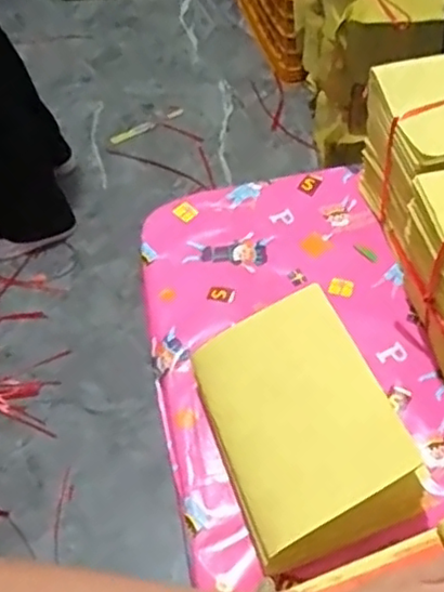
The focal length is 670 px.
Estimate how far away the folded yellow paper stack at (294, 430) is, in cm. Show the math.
Edges: (254, 313), (357, 542)
Real size: about 18.0 cm
Size in pixels = sqrt((357 - 254)^2 + (542 - 313)^2) = 251 px
Depth = focal length * real size / size in pixels = 670 * 18.0 / 251 = 48.0 cm
